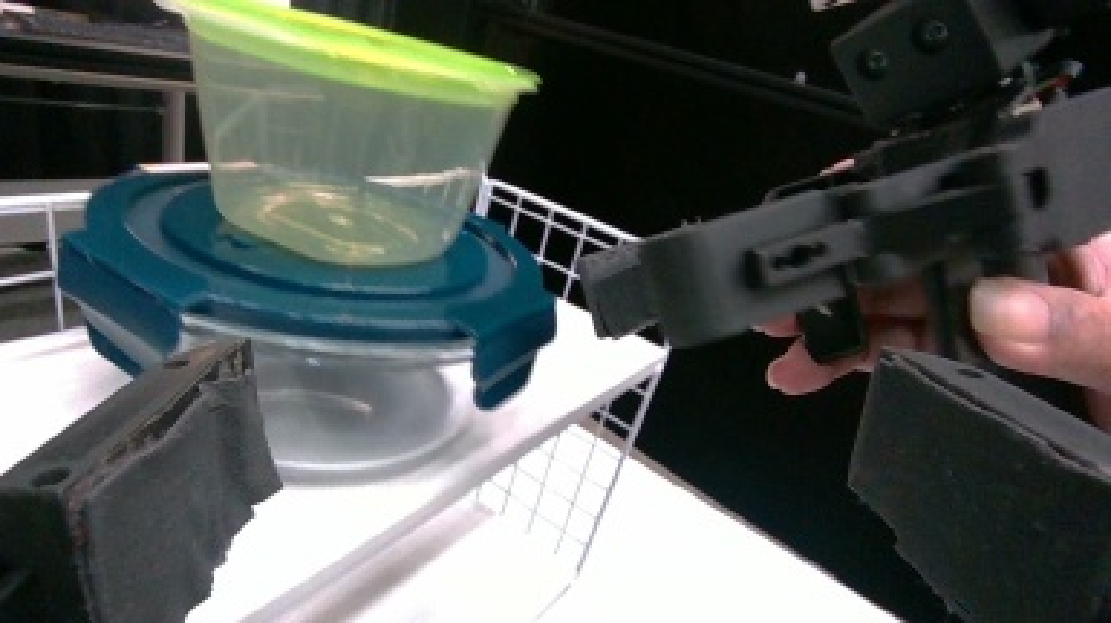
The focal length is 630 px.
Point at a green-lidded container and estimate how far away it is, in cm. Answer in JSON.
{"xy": [356, 113], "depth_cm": 15.9}
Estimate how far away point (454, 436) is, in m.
0.242
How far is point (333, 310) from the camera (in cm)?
16.5
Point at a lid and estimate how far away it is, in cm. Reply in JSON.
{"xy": [160, 266], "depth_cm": 16.3}
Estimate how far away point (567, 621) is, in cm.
42.5
